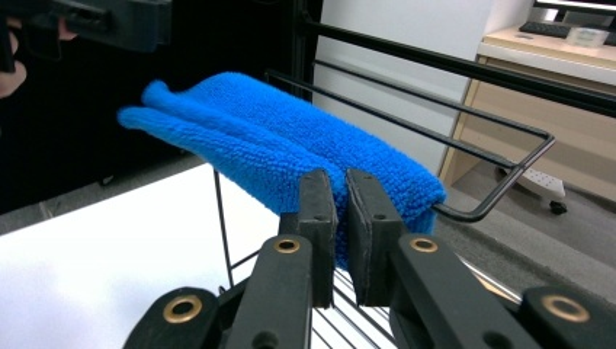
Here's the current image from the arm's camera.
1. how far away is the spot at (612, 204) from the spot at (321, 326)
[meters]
1.922
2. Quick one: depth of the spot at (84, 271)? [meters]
0.395
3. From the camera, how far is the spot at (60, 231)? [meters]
0.446
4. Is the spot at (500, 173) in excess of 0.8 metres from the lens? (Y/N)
Y
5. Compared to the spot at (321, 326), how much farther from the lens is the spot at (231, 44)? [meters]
1.104
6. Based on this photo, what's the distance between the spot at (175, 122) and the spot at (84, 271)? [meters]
0.371
